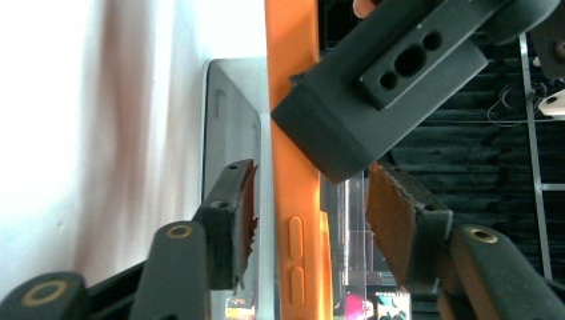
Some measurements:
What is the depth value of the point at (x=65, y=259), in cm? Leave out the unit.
8.6
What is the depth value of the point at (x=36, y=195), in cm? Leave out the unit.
7.8
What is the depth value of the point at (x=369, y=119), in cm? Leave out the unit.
6.2
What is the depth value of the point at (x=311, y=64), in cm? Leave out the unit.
6.9
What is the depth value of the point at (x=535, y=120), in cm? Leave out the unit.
194.7
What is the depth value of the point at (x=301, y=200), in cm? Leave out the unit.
7.4
